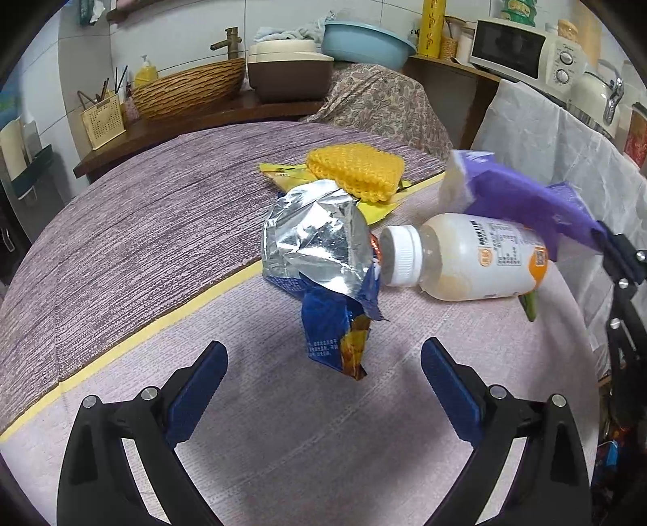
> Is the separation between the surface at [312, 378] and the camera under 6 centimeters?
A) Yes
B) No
B
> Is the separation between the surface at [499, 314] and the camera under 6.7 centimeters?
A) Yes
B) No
B
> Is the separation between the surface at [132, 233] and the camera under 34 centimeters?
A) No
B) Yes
B
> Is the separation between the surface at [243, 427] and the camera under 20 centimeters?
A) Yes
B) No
A
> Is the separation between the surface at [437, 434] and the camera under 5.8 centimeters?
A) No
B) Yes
A
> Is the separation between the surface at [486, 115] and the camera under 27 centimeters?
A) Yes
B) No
B
